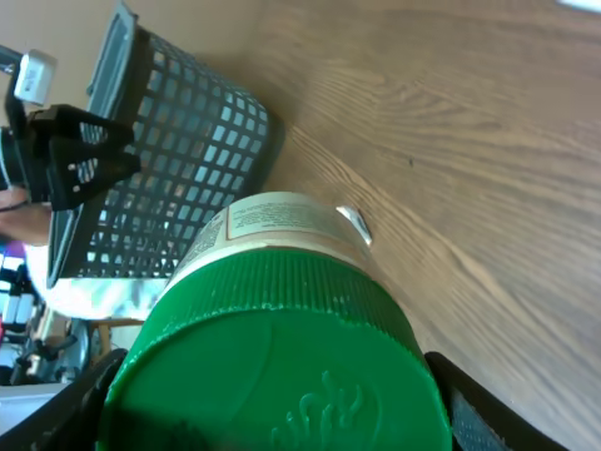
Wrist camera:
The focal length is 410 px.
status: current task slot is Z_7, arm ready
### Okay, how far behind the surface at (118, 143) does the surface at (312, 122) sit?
16.7 centimetres

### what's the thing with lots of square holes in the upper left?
it's a dark grey plastic basket.

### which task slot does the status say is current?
the current task slot is Z_7.

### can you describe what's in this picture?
a close-up of a container with a green screw lid held over a wooden table, with a grey mesh-like basket and another black gripper off to the left.

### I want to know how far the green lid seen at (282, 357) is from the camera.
6.6 centimetres

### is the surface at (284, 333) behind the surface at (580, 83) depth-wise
no

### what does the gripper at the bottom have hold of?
a container with a green lid

